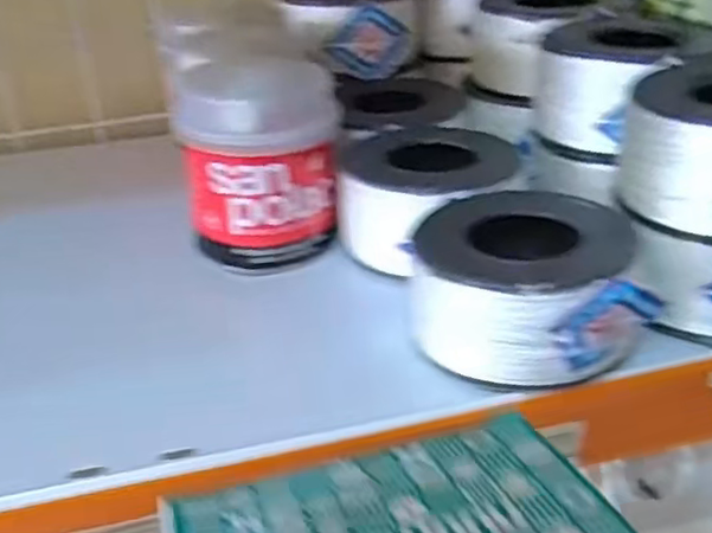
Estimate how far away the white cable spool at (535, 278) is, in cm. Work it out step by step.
Edge pixels: (410, 304), (658, 304)
Actual size ≈ 9.3 cm
Size in pixels = 658 − 410 = 248 px
Focal length ≈ 800 px
Distance = focal length × actual size ÷ size in pixels = 800 × 9.3 ÷ 248 = 30.0 cm
